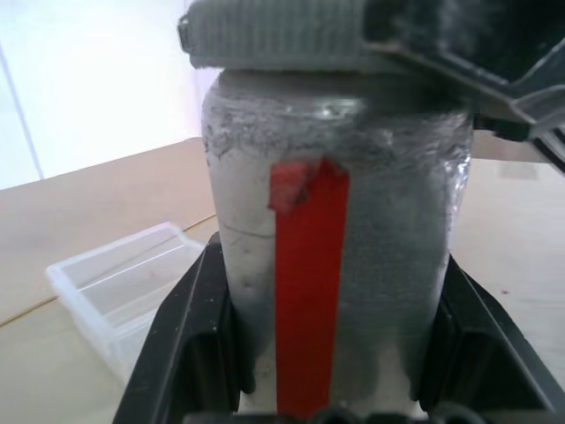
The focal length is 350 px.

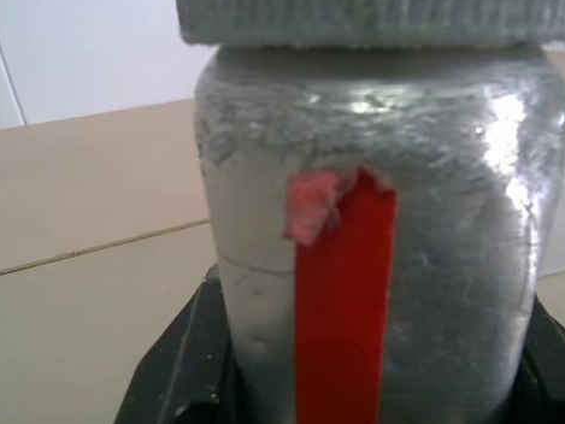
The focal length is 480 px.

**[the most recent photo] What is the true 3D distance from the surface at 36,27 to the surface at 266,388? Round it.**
0.59 meters

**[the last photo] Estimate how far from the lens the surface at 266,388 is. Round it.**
0.06 meters

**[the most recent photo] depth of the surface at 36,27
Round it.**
0.53 meters

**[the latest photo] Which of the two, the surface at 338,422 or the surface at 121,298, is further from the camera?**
The surface at 121,298

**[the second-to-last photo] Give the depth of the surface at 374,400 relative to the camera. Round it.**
0.07 meters

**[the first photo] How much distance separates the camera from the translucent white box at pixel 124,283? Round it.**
0.23 meters

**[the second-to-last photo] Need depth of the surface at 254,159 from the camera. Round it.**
0.06 meters

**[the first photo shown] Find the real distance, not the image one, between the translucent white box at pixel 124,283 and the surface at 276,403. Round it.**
0.19 meters

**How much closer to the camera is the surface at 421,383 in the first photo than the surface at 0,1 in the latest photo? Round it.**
0.45 meters

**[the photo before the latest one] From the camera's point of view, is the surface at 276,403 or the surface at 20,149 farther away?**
The surface at 20,149

